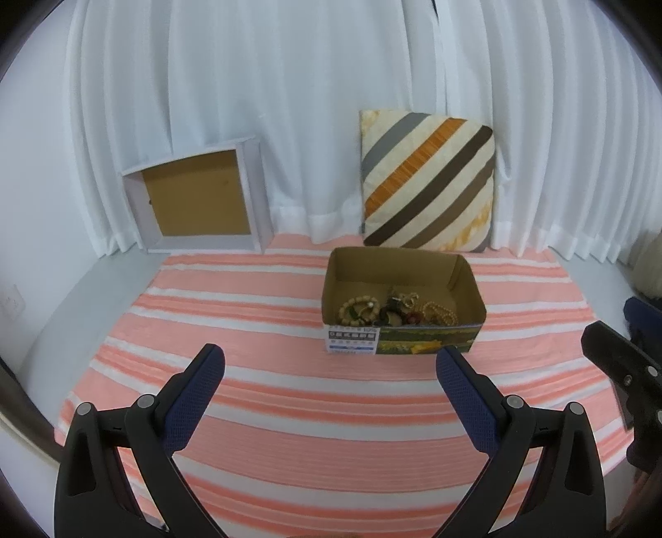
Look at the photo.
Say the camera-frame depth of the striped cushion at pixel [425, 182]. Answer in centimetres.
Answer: ~59.0 cm
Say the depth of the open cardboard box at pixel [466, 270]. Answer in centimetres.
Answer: ~48.8 cm
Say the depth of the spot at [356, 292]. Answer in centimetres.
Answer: ~56.5 cm
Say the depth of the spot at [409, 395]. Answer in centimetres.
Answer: ~37.1 cm
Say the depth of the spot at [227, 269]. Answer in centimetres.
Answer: ~65.9 cm
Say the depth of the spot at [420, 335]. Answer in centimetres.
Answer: ~39.4 cm
